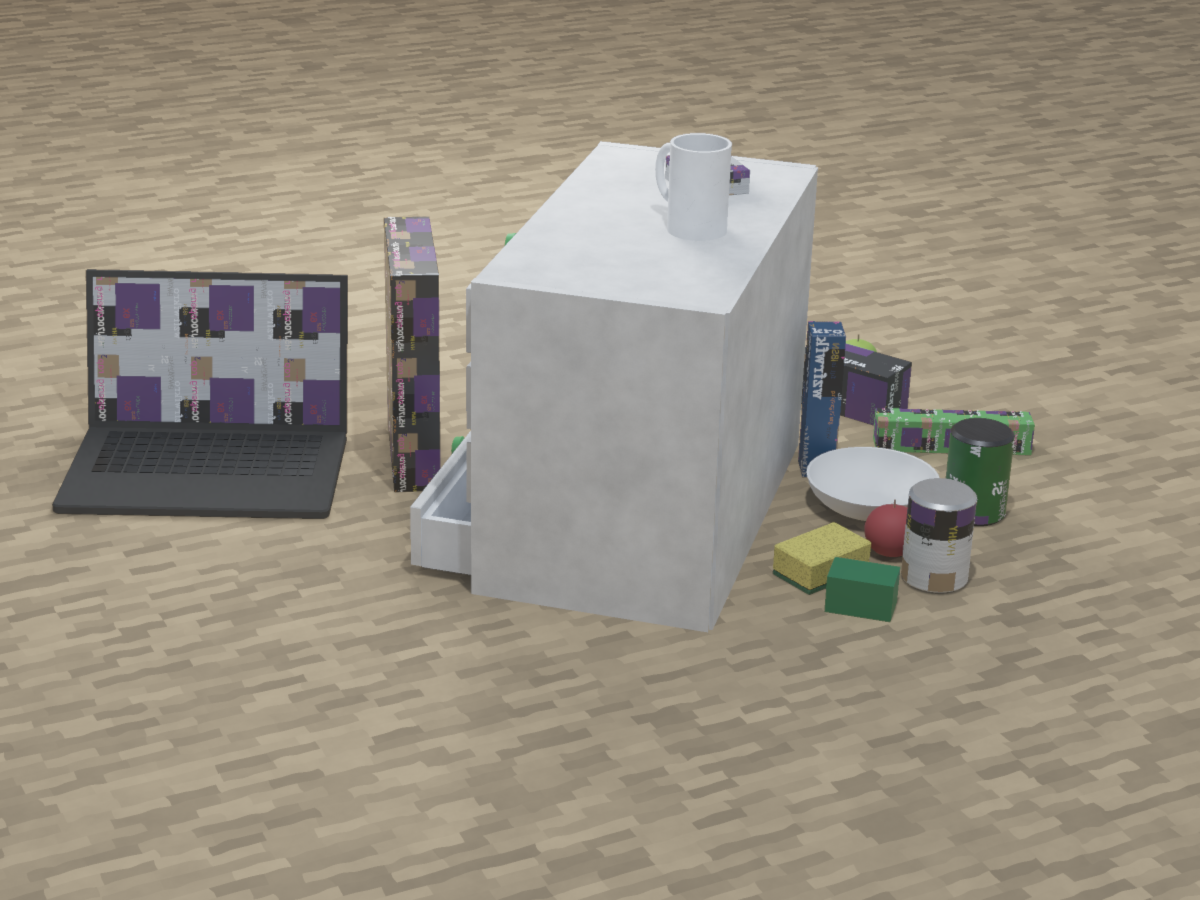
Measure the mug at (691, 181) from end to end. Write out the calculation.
Actual size ≈ 11.8 cm
Opposite edges: (689, 239), (694, 133)
Apparent size = √((694 − 689)² + (239 − 133)²) = 106 px
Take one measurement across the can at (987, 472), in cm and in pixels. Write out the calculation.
Actual size ≈ 7.1 cm
Opposite edges: (947, 468), (1009, 475)
Apparent size = √((1009 − 947)² + (475 − 468)²) = 62 px
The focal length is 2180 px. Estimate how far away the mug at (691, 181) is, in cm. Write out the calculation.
Depth = focal length × actual size ÷ apparent size = 2180 × 11.8 ÷ 106 = 242.7 cm
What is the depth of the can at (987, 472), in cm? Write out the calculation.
Depth = focal length × actual size ÷ apparent size = 2180 × 7.1 ÷ 62 = 249.6 cm
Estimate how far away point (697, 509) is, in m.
2.27
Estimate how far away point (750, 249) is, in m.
2.33
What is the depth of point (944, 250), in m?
3.39
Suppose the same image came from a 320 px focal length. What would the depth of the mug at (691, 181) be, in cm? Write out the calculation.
Depth = focal length × actual size ÷ apparent size = 320 × 11.8 ÷ 106 = 35.6 cm
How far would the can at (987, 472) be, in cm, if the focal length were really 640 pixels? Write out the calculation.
Depth = focal length × actual size ÷ apparent size = 640 × 7.1 ÷ 62 = 73.3 cm
